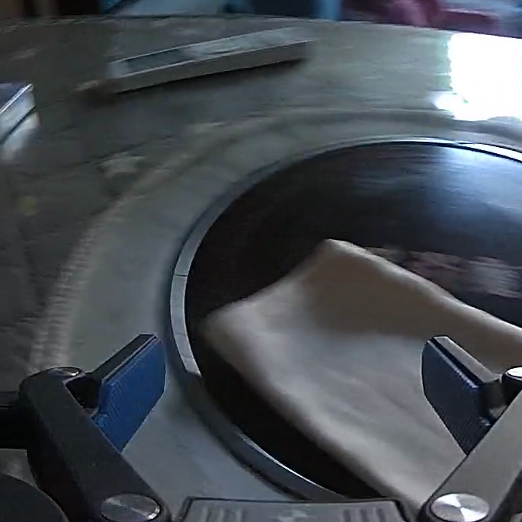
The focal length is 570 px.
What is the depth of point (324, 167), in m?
0.327
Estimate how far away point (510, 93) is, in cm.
40.9
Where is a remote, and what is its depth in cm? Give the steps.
Position in the image: (277, 46)
Endpoints: (104, 77), (311, 40)
Span in pixels = √((311 - 104)² + (77 - 40)²) = 210 px
True span ≈ 17.1 cm
Distance from the camera = focal length × true span / span in pixels = 570 × 17.1 / 210 = 46.4 cm
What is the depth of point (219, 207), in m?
0.295
